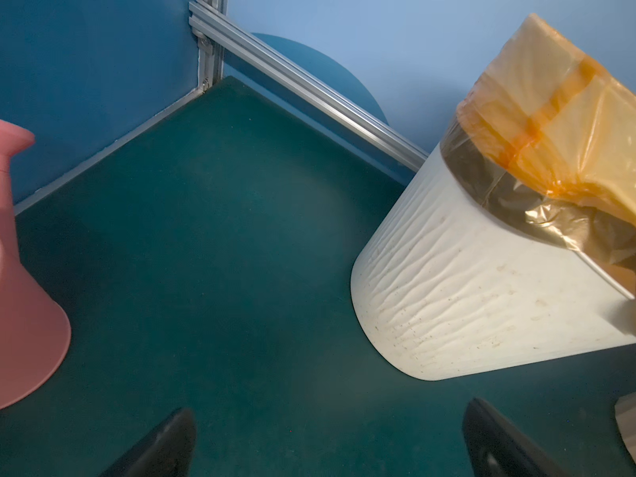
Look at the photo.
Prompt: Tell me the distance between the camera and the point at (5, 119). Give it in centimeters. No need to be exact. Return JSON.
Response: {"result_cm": 27}

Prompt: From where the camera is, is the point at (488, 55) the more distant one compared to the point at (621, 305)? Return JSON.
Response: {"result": true}

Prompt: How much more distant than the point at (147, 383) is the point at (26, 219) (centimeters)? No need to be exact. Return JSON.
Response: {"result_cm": 4}

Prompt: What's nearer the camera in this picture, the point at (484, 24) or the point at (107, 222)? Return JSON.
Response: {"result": "point at (107, 222)"}

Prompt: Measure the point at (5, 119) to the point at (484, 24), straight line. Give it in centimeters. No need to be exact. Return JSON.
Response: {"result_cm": 57}

